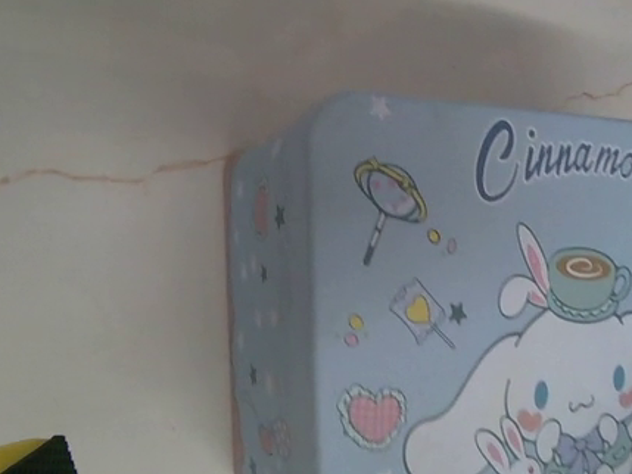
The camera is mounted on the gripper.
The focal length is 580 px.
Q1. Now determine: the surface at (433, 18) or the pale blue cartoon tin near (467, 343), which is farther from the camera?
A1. the surface at (433, 18)

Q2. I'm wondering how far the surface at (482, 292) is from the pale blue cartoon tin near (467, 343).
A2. 14 mm

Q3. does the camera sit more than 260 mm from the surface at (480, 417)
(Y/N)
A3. N

